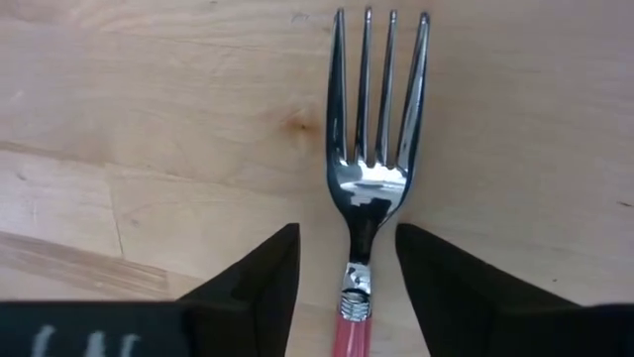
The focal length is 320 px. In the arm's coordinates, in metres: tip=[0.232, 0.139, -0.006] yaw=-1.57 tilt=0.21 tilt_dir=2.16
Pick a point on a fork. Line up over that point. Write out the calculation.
Fork: at (369, 179)
Where the gripper would land: (349, 235)
Offset right in the image ≈ 0.005 m
Offset up in the image ≈ 0.023 m
Image right, in the arm's axes = (cos(yaw), sin(yaw)) = (cos(-1.57), sin(-1.57)) = (0.001, -1.000)
Image up, in the arm's axes = (-sin(yaw), cos(yaw)) = (1.000, 0.001)
Move = offset right · image right + offset up · image up = 0.005 · (0.001, -1.000) + 0.023 · (1.000, 0.001) = (0.023, -0.005) m
Goal = tip + move = (0.232, 0.139) + (0.023, -0.005) = (0.255, 0.134) m
Length of the move = √(0.023² + (-0.005)²) = 0.024 m
Lined up before the move (within 0.02 m)? 0.024 ≥ 0.02, so no
